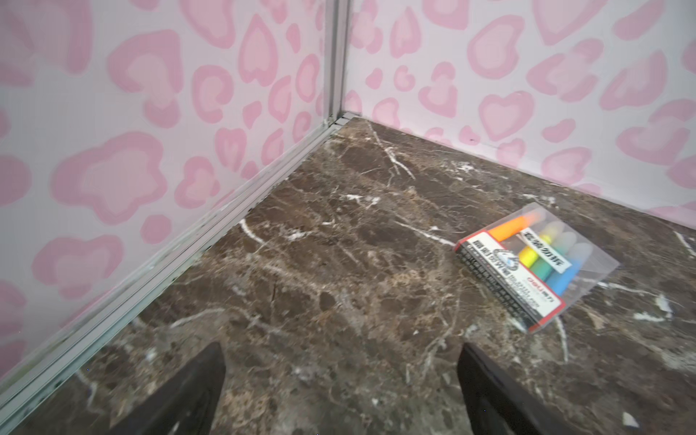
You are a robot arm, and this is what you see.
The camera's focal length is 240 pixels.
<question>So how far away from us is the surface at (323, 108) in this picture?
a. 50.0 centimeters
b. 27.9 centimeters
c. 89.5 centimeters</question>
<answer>a</answer>
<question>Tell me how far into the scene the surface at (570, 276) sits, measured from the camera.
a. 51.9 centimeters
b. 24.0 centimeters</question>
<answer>b</answer>
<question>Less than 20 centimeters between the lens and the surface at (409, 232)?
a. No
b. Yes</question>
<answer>a</answer>
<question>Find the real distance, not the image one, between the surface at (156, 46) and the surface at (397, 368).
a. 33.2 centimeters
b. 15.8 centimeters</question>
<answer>a</answer>
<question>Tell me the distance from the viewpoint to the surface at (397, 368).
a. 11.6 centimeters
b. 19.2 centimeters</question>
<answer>b</answer>
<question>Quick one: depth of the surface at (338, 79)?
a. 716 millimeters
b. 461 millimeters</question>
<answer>b</answer>
